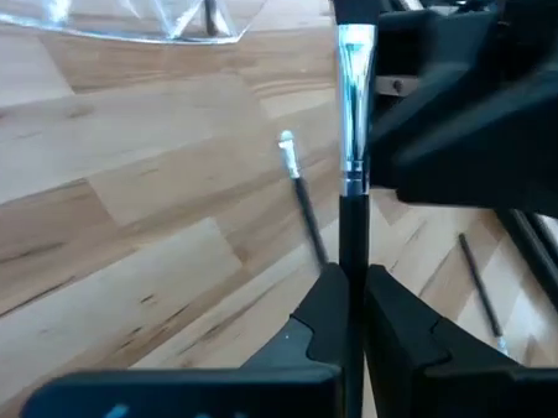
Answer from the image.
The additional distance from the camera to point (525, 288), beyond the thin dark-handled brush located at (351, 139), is 33.6 cm.
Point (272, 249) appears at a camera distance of 25.2 cm.
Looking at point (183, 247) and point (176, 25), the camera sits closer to point (183, 247).
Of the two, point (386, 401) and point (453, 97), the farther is point (453, 97).
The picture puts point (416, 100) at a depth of 11.4 cm.
